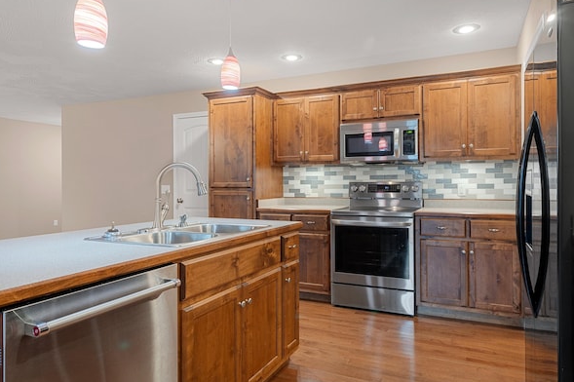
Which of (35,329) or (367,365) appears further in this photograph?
(367,365)

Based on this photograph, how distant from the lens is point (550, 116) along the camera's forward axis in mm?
1243

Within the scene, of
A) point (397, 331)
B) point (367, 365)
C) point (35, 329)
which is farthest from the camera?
point (397, 331)

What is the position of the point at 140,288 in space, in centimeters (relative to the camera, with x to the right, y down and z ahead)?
(-50, 33, 132)

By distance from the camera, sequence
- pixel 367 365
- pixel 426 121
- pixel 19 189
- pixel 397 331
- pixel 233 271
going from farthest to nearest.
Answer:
pixel 19 189
pixel 426 121
pixel 397 331
pixel 367 365
pixel 233 271

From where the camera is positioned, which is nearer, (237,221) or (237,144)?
(237,221)

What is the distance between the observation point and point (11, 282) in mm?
1025

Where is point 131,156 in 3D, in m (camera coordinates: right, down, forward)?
(-2.28, -0.51, 5.69)

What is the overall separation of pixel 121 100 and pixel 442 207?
4.70 metres

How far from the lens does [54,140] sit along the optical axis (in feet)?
26.3

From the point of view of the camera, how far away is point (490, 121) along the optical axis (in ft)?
11.1

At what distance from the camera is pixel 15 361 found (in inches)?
37.9

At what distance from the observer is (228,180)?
4184 mm

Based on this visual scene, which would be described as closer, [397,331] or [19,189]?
[397,331]

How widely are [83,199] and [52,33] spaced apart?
336 centimetres

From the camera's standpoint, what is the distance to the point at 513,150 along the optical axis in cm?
333

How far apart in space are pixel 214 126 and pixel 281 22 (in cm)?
153

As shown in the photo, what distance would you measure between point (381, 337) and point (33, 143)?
770 centimetres

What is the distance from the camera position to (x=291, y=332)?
2388 mm

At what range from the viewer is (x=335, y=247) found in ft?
12.1

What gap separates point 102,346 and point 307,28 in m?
2.79

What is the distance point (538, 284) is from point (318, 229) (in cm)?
248

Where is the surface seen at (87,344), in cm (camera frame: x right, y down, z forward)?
(-59, 46, 115)
